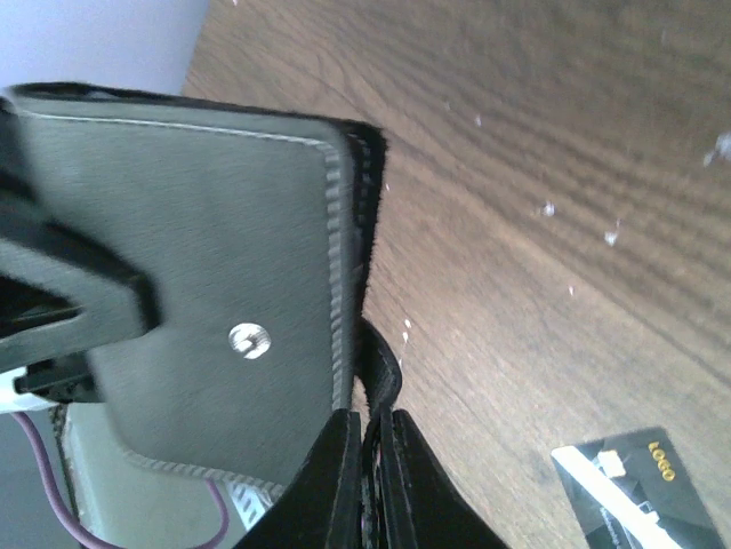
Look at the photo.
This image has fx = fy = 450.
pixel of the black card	(640, 485)
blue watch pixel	blue watch not visible
